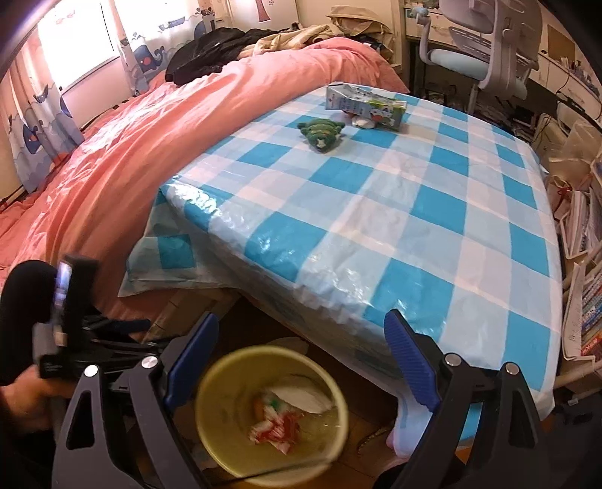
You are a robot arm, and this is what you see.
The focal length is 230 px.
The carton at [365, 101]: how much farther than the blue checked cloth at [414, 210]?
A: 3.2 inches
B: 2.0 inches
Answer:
A
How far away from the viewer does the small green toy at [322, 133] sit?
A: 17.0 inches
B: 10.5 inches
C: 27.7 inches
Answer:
B
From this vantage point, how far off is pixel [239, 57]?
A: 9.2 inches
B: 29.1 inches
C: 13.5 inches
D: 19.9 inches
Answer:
B
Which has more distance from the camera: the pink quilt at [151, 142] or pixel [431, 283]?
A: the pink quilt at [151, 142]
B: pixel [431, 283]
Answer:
A
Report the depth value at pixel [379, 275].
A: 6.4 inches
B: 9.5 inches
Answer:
A
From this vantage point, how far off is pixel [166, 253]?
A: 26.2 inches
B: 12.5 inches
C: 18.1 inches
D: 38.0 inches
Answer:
B
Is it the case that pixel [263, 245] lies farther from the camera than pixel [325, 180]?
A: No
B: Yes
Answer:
A
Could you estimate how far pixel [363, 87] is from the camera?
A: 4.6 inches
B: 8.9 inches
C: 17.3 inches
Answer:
C
